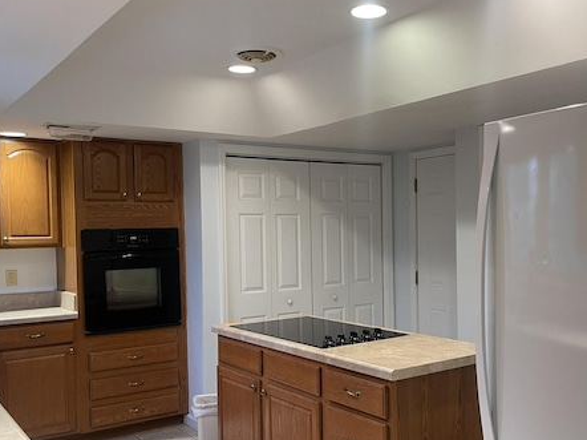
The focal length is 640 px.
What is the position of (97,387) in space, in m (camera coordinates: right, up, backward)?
(-1.33, -1.14, -4.43)

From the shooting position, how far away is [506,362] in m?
1.46

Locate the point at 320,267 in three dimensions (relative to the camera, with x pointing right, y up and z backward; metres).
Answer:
(0.22, -0.38, -5.02)

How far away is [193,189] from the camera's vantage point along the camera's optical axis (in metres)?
4.59

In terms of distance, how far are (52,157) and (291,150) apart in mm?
1691

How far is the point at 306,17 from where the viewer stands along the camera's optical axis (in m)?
2.86

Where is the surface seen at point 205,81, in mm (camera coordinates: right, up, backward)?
(-547, 860, -4075)

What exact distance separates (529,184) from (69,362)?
12.2 ft

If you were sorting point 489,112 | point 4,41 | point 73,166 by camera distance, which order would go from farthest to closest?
point 73,166
point 489,112
point 4,41

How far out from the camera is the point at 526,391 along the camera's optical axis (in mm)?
1411

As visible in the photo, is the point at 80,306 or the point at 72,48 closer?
the point at 72,48

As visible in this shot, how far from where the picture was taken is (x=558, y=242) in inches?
52.8

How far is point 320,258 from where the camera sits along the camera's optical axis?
502 cm

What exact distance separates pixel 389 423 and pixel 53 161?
3307 millimetres

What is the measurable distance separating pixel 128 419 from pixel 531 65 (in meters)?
3.55

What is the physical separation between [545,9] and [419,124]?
57.0 inches

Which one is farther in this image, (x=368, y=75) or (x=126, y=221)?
(x=126, y=221)

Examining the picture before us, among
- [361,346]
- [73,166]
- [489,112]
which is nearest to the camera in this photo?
[361,346]

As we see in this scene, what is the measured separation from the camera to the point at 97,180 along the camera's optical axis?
4.44 metres

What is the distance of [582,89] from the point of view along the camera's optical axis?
272 cm

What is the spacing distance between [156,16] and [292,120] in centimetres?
137

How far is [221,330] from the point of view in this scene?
3.50 meters

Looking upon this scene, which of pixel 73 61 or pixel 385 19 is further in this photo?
pixel 73 61
